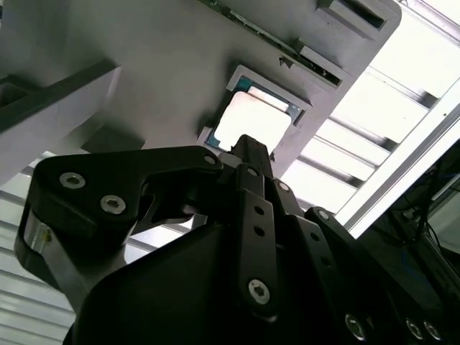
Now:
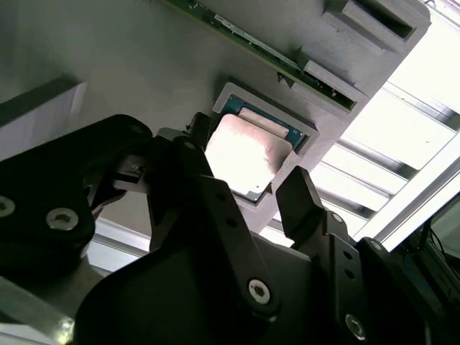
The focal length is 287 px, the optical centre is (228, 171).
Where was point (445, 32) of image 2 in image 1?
[416, 25]
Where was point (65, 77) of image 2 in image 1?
[105, 61]
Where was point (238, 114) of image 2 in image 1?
[247, 92]
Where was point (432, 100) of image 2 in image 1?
[409, 84]
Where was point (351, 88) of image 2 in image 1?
[339, 69]
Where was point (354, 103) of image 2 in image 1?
[341, 80]
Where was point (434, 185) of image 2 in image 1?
[413, 157]
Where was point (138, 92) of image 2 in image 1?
[164, 74]
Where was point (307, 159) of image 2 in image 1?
[303, 132]
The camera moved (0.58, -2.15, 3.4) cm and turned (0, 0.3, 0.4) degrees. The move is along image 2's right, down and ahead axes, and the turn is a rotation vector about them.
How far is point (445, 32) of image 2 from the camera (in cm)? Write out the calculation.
Match in image 1: (416, 25)
Lens distortion: small
Without the rotation = (416, 25) rotated by (0, -0.3, -0.4) degrees = (413, 24)
Shift in x = 413 - 445 = -32 px
Pixels from centre = 413 - 228 = 185 px
Depth = (focal length × move right - pixels from centre × move ahead) / shift = (287 × 0.58 - 185 × 3.4) / (-32) = (166.46 - 629) / (-32) = -462.54 / (-32) = 14.5 cm
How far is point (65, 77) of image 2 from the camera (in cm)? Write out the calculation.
Match in image 1: (105, 61)
Lens distortion: small
Without the rotation = (105, 61) rotated by (0, -0.3, -0.4) degrees = (102, 62)
Shift in x = 102 - 65 = 37 px
Pixels from centre = 102 - 228 = -126 px
Depth = (focal length × move right - pixels from centre × move ahead) / shift = (287 × 0.58 - (-126) × 3.4) / 37 = (166.46 - (-428.4)) / 37 = 594.86 / 37 = 16.1 cm
